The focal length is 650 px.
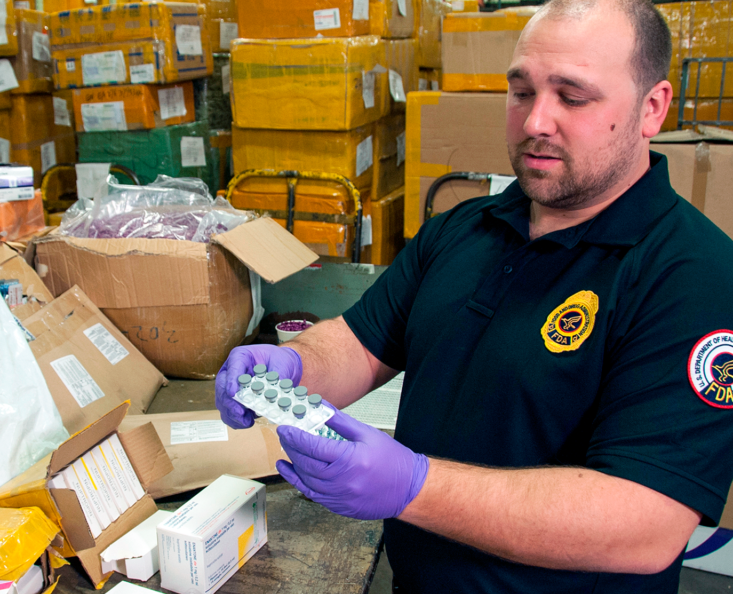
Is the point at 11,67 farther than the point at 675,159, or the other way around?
the point at 11,67

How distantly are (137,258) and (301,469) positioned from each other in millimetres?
1172

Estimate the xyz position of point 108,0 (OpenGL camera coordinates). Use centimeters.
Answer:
(-174, 199, -441)

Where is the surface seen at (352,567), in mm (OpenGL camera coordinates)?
(-25, -484, -1167)

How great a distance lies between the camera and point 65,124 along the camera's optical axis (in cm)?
324

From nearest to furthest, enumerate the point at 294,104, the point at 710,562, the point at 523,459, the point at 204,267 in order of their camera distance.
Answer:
the point at 523,459 → the point at 204,267 → the point at 710,562 → the point at 294,104

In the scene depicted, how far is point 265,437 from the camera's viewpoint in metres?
1.43

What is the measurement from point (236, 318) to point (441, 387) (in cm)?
106

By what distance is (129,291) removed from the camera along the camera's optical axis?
186 cm

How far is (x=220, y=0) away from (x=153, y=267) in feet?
7.37

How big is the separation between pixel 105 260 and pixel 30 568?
0.98 meters

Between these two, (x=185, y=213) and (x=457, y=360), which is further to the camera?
(x=185, y=213)

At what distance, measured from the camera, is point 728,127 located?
11.8 ft

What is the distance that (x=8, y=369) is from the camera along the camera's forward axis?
1347mm

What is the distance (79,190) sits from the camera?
3.07 m

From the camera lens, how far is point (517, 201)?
3.78ft

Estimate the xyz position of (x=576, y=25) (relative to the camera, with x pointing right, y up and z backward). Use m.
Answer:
(0.30, 0.38, -0.94)

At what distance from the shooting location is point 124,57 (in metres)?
2.87

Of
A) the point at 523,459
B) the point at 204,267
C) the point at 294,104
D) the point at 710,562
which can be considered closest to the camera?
the point at 523,459

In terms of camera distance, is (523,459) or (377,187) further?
(377,187)

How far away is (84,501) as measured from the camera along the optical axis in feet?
3.75

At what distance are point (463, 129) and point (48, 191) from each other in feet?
7.16

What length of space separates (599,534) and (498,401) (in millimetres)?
236
